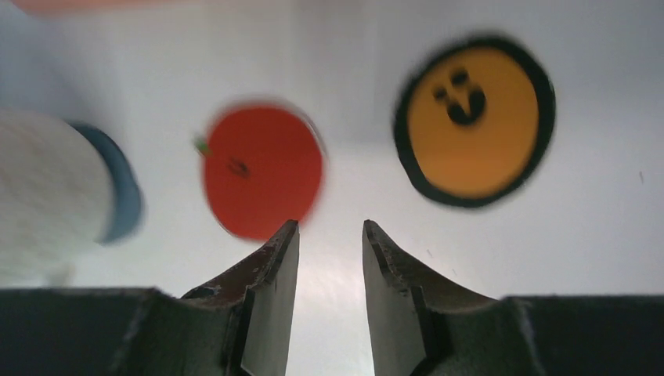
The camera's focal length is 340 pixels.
Of the spot at <8, 148> and the spot at <536, 269>, the one with the larger depth is the spot at <536, 269>.
Between the spot at <348, 70> and the spot at <153, 168>, the lens is nearest to the spot at <348, 70>.
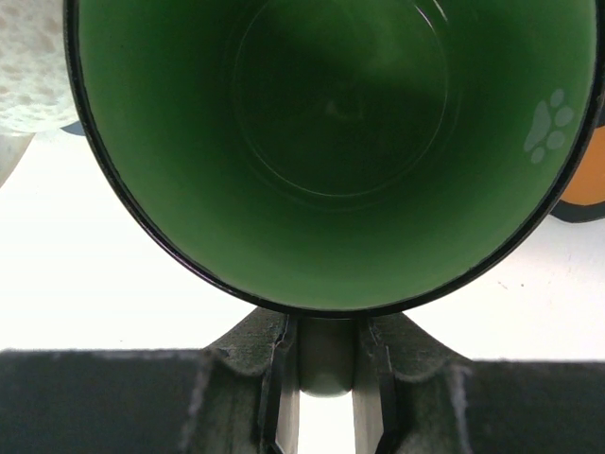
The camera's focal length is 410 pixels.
Of the spot at <337, 101> and the spot at <21, 191>, the one with the larger depth is the spot at <21, 191>.
Between the spot at <598, 393> and the spot at <334, 85>, the lens is nearest to the spot at <598, 393>.
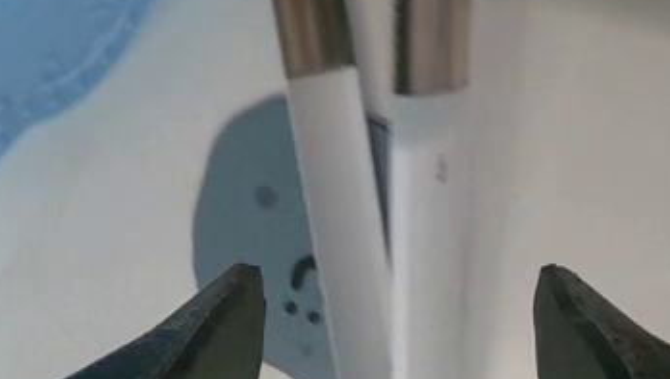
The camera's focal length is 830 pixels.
Of the spot at <208, 341> and the spot at <657, 85>, the one with the larger depth is the spot at <657, 85>.
Between the spot at <122, 310> and the spot at <324, 264>, the lens is nearest to the spot at <324, 264>.
